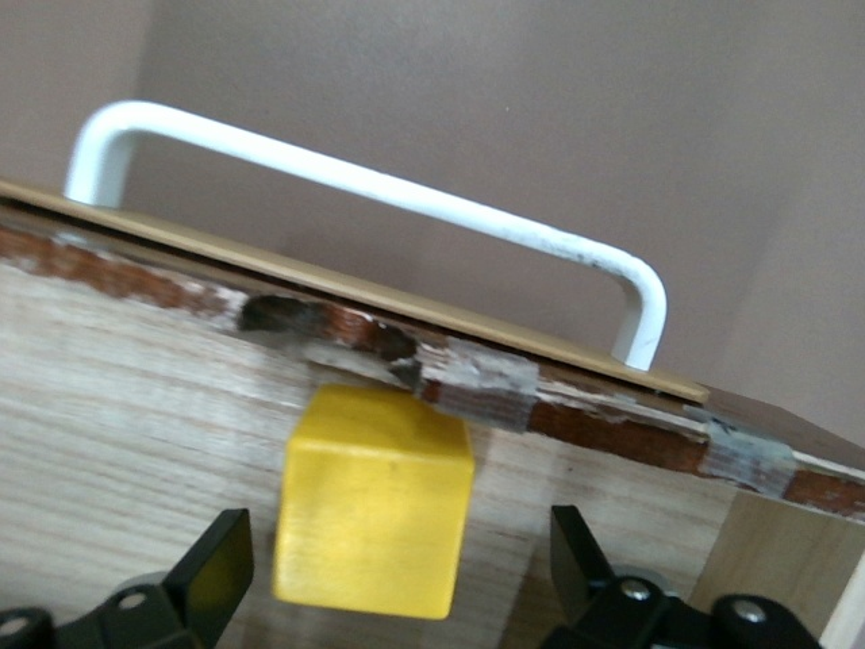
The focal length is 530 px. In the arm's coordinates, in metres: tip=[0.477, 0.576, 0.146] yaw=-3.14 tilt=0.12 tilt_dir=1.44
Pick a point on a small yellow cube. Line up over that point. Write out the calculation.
Small yellow cube: pixel (372, 499)
Where the gripper would land: (401, 517)
Error right in the picture ≈ -0.006 m
Error up in the picture ≈ 0.022 m
Picture right, in the arm's axes = (cos(yaw), sin(yaw)) = (cos(-3.14), sin(-3.14)) = (-1.000, -0.002)
Picture up, in the arm's axes = (-sin(yaw), cos(yaw)) = (0.002, -1.000)
Move = error right × picture right + error up × picture up = -0.006 × (-1.000, -0.002) + 0.022 × (0.002, -1.000) = (0.006, -0.022) m
New position = tip + move = (0.477, 0.576) + (0.006, -0.022) = (0.483, 0.554) m
Distance to move = √(0.006² + (-0.022)²) = 0.023 m
Lined up already (within 0.02 m)? 0.023 ≥ 0.02, so no
